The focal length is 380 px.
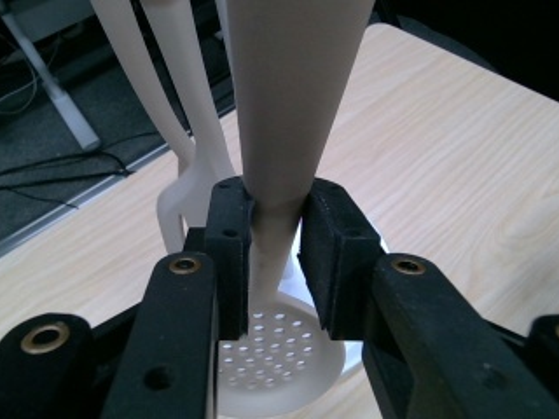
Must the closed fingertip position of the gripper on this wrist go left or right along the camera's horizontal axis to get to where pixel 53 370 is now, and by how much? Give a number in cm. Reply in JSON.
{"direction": "left", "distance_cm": 3.3}

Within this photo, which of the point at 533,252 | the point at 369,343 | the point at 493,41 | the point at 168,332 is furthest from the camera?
the point at 493,41

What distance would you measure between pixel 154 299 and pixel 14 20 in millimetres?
1634

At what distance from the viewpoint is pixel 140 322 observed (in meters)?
0.059

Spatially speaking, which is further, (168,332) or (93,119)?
(93,119)

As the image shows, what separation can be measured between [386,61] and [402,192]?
23.6 centimetres

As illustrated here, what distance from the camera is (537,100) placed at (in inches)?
19.83

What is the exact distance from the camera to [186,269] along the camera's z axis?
74 mm

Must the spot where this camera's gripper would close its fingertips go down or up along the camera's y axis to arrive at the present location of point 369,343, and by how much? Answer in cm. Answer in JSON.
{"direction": "down", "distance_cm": 2.7}

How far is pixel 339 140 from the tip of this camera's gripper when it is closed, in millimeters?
386

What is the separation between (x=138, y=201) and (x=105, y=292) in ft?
0.377

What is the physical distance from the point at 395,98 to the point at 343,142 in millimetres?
107

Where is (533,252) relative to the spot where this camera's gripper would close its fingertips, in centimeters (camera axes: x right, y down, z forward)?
(24.5, 4.0, 27.4)

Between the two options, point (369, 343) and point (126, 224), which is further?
point (126, 224)

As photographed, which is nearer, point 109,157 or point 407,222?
point 407,222

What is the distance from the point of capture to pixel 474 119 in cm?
49.0

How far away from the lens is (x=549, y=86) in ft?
4.058

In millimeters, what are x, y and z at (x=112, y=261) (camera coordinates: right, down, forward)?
(-180, 56, 397)

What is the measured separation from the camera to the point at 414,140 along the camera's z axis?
0.475 metres

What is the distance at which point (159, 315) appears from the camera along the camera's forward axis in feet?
0.200

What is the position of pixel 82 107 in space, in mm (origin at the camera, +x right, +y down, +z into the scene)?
(-814, -424, 1507)

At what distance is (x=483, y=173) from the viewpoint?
1.451ft

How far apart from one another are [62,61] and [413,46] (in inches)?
67.09

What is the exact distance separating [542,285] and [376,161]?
20.2 cm

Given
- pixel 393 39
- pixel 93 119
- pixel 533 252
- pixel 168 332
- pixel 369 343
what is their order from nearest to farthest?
pixel 168 332, pixel 369 343, pixel 533 252, pixel 393 39, pixel 93 119

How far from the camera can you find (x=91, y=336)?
6.1 cm

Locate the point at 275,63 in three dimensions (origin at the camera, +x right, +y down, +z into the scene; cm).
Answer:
(-0.1, -2.4, 6.2)
